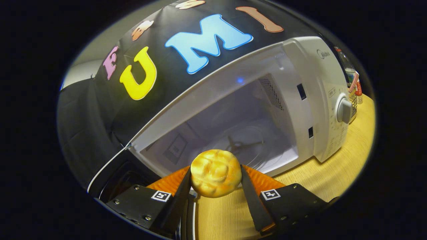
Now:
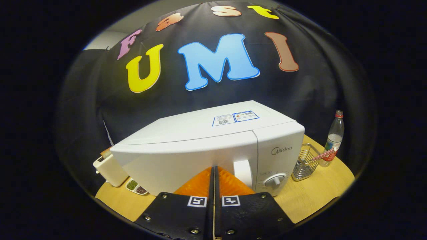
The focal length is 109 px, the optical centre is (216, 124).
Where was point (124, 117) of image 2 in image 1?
[138, 128]
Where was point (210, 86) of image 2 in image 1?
[212, 62]
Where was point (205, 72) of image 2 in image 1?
[202, 51]
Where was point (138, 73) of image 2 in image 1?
[134, 81]
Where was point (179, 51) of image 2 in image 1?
[166, 45]
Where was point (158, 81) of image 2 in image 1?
[158, 78]
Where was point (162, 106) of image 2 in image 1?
[171, 100]
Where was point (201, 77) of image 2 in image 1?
[199, 57]
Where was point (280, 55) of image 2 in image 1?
[261, 21]
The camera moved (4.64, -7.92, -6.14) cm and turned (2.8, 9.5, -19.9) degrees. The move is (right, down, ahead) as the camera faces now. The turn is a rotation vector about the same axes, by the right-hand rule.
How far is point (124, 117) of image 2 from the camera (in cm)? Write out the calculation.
In image 1: (138, 128)
Lens distortion: too large to triangulate
Depth by eye ≈ 52.8 cm
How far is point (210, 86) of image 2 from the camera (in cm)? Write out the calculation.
In image 1: (212, 62)
Lens distortion: too large to triangulate
Depth by eye ≈ 47.2 cm
